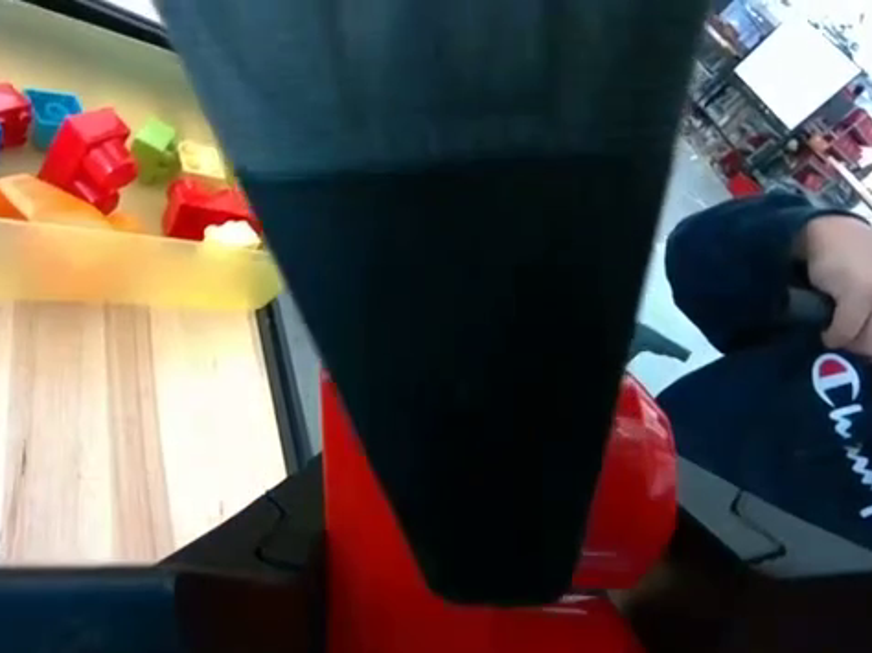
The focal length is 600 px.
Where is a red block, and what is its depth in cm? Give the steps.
Pixel: (87, 166)
Opposite edges: (74, 194), (117, 115)
Span in pixels = √((117 - 74)² + (194 - 115)²) = 90 px
Real span ≈ 5.4 cm
Distance from the camera = focal length · real span / span in pixels = 600 · 5.4 / 90 = 36.0 cm
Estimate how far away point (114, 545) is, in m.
0.278
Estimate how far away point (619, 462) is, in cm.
7.0
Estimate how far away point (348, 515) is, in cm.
6.9
